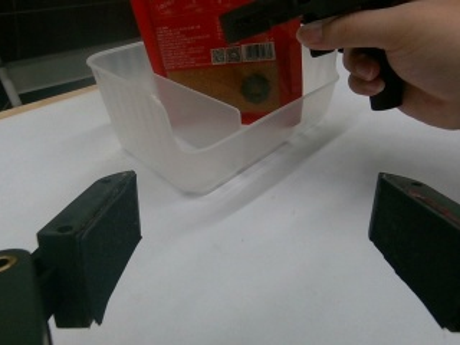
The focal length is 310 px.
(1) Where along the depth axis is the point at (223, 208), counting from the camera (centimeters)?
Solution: 25.5 cm
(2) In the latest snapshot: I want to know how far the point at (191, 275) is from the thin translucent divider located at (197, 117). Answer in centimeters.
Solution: 15.0 cm
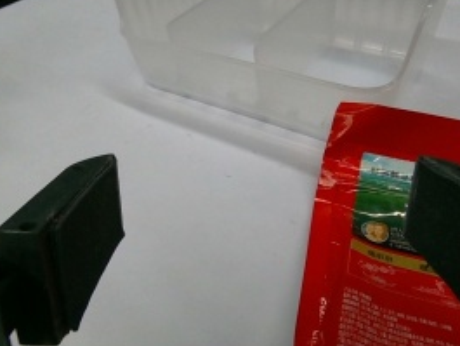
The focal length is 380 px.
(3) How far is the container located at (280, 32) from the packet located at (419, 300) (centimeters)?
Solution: 18.5 cm
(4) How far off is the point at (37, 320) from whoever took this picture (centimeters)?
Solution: 6.7 cm
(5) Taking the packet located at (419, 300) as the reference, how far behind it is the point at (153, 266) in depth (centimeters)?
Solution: 4.2 cm
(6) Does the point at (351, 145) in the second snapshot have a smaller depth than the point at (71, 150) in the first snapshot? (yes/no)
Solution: yes
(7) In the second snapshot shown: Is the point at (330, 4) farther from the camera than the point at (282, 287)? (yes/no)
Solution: yes
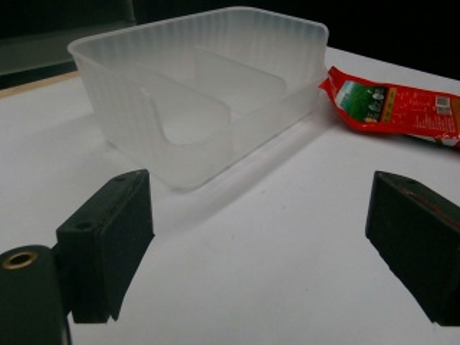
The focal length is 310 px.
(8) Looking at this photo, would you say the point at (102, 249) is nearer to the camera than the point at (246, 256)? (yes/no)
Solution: yes
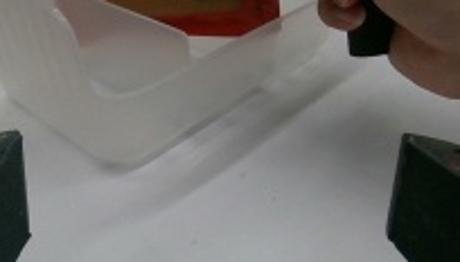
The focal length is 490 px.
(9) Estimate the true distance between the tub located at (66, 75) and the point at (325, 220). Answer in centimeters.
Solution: 14.5 cm
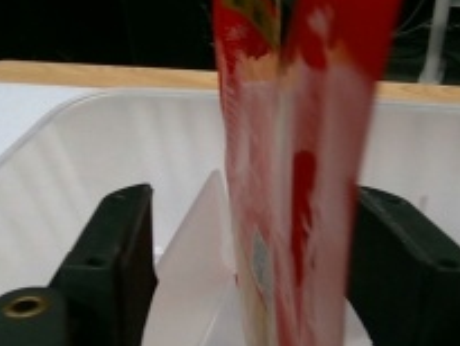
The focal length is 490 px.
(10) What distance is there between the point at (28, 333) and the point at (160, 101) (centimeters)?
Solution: 14.5 cm
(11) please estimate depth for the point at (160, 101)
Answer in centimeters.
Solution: 19.7 cm
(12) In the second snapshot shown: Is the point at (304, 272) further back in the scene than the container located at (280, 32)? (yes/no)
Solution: no
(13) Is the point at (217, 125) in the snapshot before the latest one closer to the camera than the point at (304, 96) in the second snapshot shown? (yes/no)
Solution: no
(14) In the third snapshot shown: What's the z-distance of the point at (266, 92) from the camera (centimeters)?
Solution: 31.0 cm
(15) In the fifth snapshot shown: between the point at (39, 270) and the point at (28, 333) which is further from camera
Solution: the point at (39, 270)
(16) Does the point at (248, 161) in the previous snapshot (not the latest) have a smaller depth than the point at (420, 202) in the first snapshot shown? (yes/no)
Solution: no
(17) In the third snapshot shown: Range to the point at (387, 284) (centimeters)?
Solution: 20.2 cm
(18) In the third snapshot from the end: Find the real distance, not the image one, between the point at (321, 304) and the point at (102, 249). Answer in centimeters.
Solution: 16.2 cm
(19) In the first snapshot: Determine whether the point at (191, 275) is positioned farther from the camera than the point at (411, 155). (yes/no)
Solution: no
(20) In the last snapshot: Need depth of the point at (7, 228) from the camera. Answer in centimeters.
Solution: 17.4 cm
